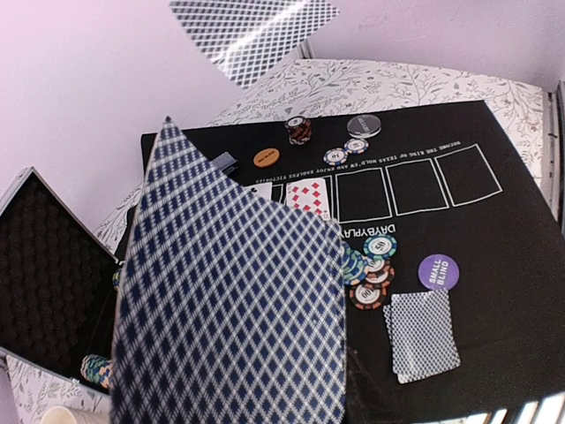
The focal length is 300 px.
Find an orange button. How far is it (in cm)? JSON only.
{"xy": [267, 156], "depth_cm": 52.8}
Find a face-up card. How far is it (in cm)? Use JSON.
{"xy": [306, 194], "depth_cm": 42.8}
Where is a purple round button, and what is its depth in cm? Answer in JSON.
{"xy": [438, 271], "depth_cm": 29.0}
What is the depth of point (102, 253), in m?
0.398
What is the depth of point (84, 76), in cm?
46.5
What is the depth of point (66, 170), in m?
0.495
